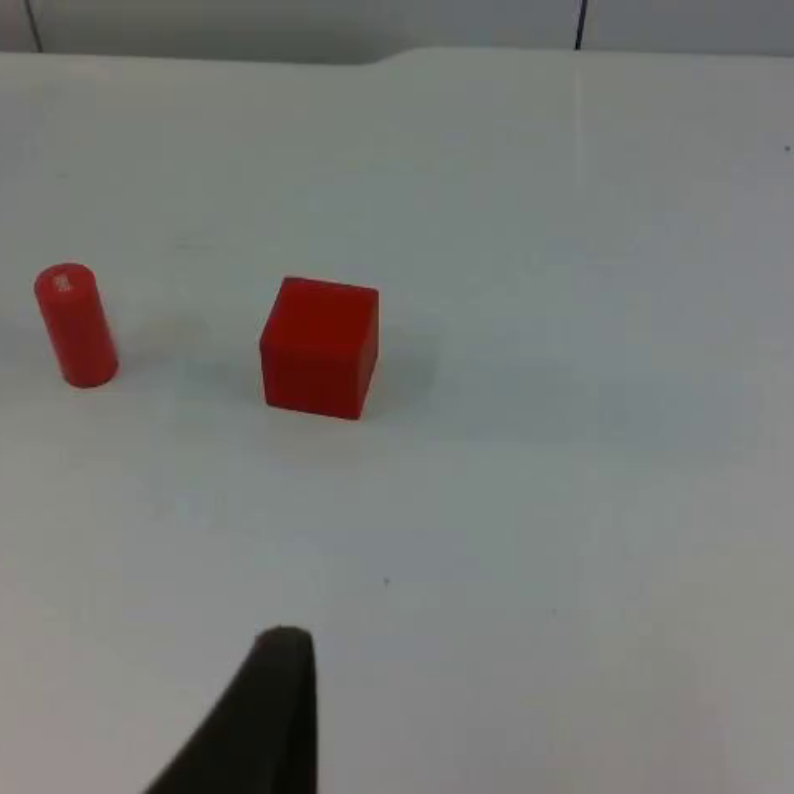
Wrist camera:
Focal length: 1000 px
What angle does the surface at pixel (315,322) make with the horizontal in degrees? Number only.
2
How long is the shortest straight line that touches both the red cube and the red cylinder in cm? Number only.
8.1
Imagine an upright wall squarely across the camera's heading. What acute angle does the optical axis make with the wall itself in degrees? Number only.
42
